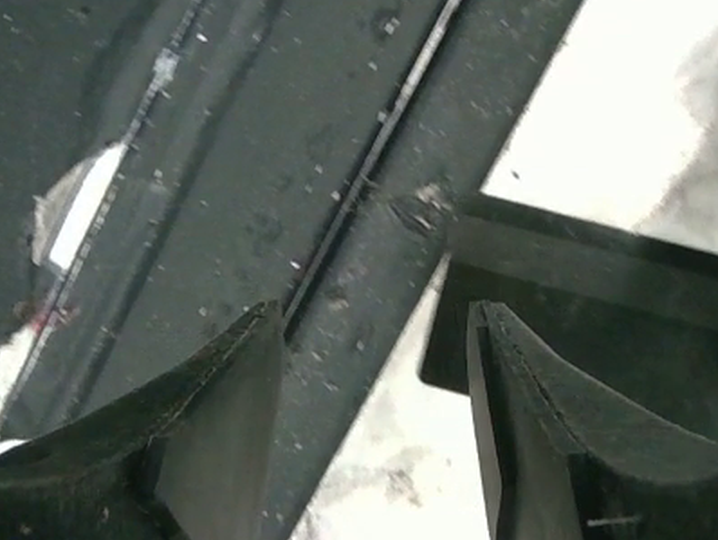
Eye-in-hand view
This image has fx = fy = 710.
Query: depth from camera for the dark rail at x=428, y=53
Report lengths in mm. No need to be exact. Don't use digits.
Result: one hundred ninety millimetres
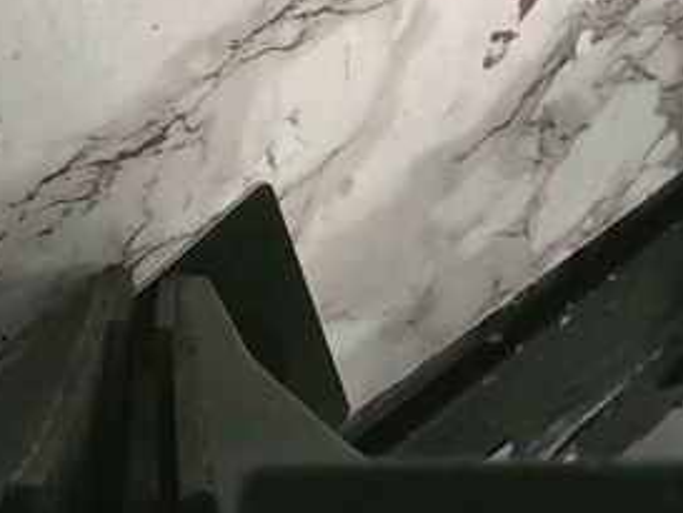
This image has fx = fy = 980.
Query: depth from camera for point x=471, y=366
Report lengths in mm. No need to be exact. Don't use digits.
Result: two hundred ninety-three millimetres
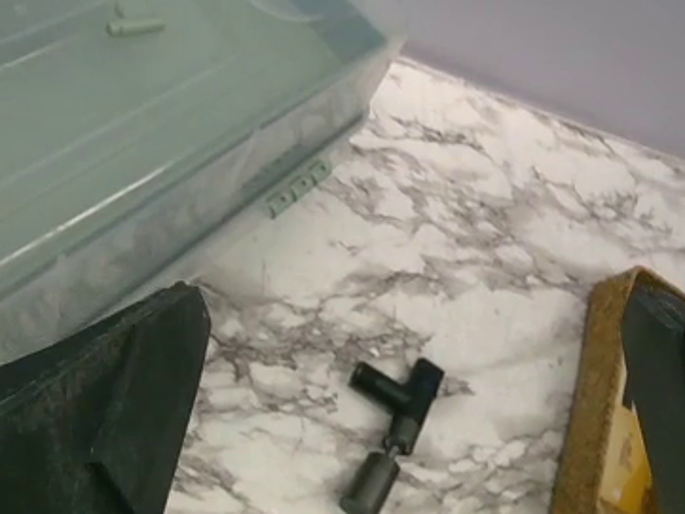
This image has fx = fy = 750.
Query: depth from camera for the box at x=118, y=109
Report lengths in mm. No need to be exact. Don't use digits.
Result: three hundred thirty-three millimetres
